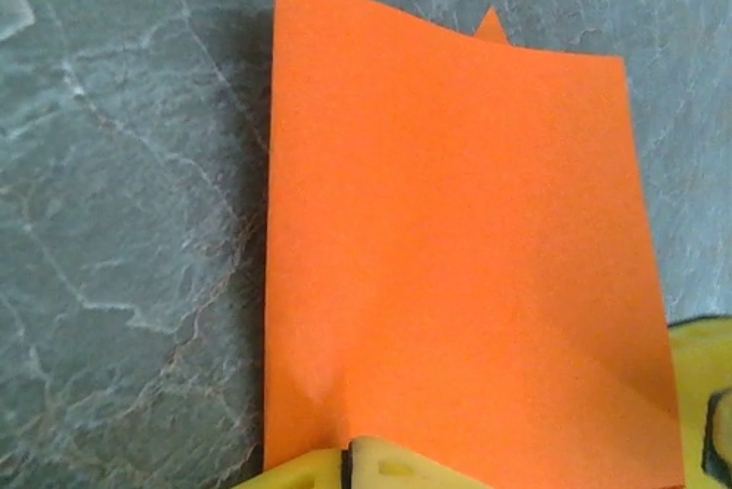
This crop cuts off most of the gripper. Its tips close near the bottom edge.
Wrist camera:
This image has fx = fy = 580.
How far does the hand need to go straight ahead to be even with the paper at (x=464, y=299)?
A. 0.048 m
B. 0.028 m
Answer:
B.
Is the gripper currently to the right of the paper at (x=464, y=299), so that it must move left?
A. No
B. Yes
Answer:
A.
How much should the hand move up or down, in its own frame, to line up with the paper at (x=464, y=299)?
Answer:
up 0.016 m
